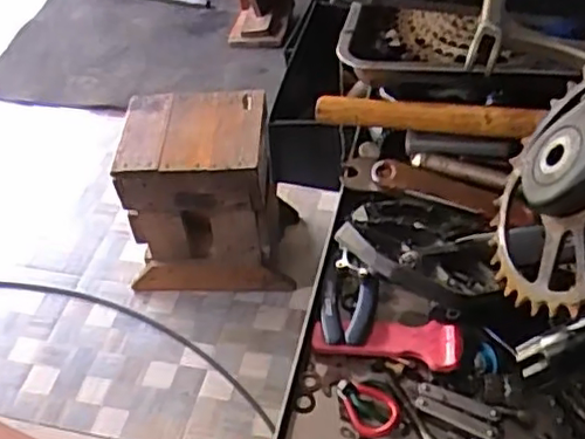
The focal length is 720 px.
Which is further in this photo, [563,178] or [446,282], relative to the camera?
[446,282]

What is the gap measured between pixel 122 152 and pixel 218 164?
223mm

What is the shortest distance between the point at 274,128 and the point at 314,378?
19.68 inches

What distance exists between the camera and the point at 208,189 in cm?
143.6

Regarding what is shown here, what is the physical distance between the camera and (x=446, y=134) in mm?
696

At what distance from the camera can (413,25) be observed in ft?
2.47

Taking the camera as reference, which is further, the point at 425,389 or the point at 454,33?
the point at 454,33

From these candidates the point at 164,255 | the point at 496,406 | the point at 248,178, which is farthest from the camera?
the point at 164,255

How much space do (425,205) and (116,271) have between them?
4.150ft

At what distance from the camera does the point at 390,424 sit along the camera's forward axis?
53.5 cm

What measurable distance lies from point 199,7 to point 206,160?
1206 millimetres

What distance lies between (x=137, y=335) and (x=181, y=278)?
16.4 centimetres

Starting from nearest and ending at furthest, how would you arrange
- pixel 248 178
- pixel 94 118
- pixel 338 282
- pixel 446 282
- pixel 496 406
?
pixel 446 282
pixel 496 406
pixel 338 282
pixel 248 178
pixel 94 118

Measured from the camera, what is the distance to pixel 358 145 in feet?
2.36

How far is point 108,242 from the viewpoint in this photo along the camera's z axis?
1.83 m

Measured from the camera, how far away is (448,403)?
539mm

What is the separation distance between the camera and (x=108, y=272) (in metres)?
1.78

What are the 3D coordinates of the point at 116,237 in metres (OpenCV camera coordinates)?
(-0.453, 0.045, 1.841)

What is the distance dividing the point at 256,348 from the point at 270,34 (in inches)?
44.29

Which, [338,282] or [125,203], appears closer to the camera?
[338,282]

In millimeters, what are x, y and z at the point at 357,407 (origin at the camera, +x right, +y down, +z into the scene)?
(50, 145, 554)

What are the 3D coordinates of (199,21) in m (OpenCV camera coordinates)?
(-0.311, -0.661, 2.415)

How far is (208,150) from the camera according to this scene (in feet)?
4.61
